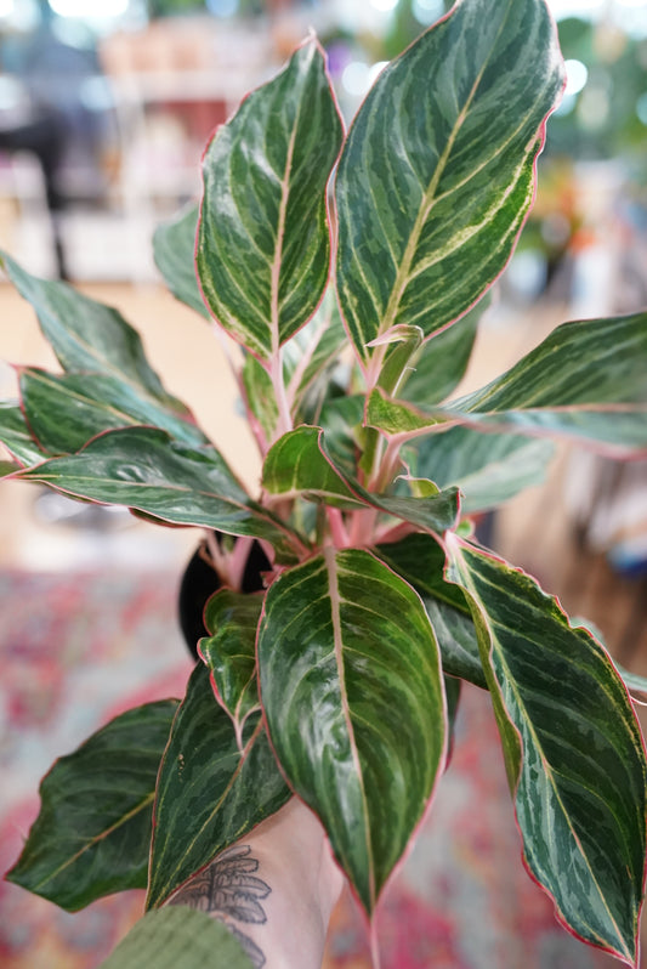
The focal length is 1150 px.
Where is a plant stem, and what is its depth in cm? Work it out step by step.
Position in the image: (281, 395)
Endpoints: (277, 347), (284, 432)
Size in pixels = √((284 − 277)² + (432 − 347)²) = 85 px
Actual size ≈ 4.3 cm
Depth = focal length × actual size / size in pixels = 1150 × 4.3 / 85 = 58.2 cm
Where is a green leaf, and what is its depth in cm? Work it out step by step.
Position in the image: (356, 706)
Endpoints: (330, 549), (370, 913)
Size in pixels = √((370 − 330)² + (913 − 549)²) = 366 px
Actual size ≈ 15.3 cm
Depth = focal length × actual size / size in pixels = 1150 × 15.3 / 366 = 48.1 cm
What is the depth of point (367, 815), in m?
0.45
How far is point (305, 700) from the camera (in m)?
0.48
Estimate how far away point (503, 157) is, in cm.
51.7
